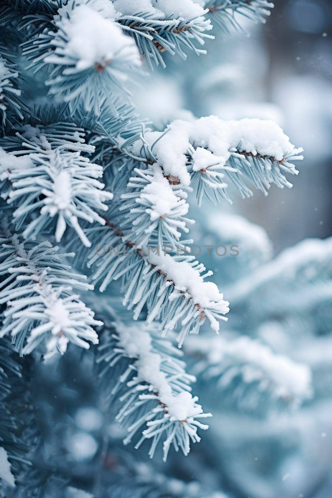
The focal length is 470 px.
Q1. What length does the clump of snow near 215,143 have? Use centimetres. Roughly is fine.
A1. around 13 centimetres

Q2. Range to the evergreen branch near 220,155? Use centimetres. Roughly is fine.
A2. around 40 centimetres

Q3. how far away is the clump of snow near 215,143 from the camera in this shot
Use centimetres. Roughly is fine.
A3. around 40 centimetres

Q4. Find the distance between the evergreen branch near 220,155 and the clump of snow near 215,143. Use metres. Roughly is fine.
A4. around 0.01 metres

